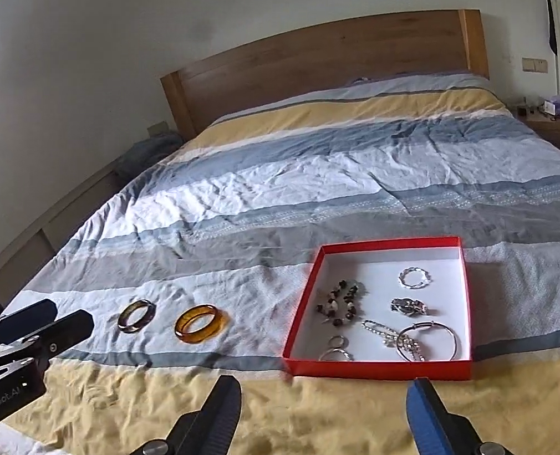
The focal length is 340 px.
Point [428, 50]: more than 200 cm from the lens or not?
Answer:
No.
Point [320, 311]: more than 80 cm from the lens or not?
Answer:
No.
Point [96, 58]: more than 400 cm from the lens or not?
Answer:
No.
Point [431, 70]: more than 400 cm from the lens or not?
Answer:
No.
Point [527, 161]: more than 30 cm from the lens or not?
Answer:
Yes.
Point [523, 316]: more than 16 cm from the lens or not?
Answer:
Yes.
